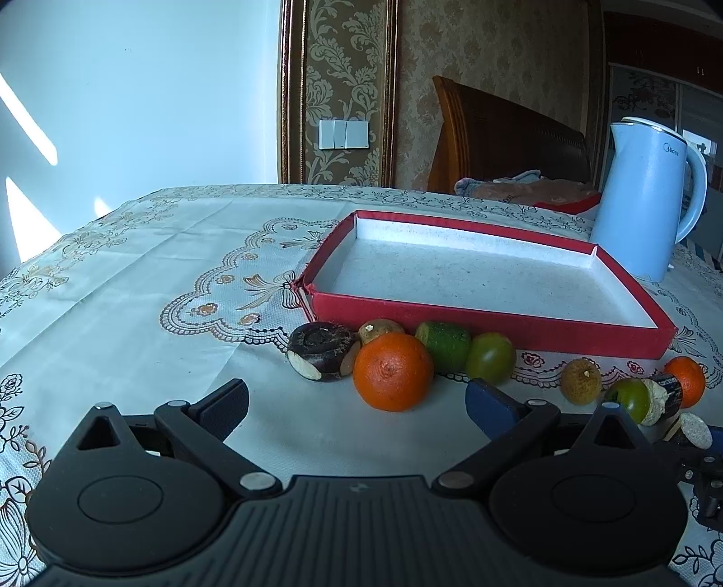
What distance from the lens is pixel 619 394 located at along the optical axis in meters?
0.15

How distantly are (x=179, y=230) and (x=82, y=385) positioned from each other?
1.006ft

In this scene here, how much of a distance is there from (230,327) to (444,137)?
120.6 centimetres

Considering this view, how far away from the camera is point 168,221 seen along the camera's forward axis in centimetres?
46.8

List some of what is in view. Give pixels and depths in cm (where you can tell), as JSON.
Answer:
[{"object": "green tomato", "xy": [490, 363], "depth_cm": 18.8}, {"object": "wooden chair", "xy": [505, 135], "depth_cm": 133.6}, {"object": "pale blue kettle", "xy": [646, 198]}, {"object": "empty red tray", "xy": [497, 323], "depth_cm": 21.7}]

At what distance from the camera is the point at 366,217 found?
38.7 centimetres

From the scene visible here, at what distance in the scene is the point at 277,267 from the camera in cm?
33.4

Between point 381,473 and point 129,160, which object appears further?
point 129,160

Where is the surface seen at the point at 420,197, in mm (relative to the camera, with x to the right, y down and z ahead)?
(119, -198, 619)

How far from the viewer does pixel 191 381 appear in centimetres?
19.1

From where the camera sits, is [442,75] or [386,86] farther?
[442,75]

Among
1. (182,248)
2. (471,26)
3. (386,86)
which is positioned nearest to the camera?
(182,248)

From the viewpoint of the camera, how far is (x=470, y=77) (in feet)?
3.94

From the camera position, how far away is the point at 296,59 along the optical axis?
750 millimetres

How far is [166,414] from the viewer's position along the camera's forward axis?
0.270 ft

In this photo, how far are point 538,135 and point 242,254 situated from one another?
1.85 meters

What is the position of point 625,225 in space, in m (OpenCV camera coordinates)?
(0.389, -0.111, 0.371)

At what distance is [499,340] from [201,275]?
0.905 feet
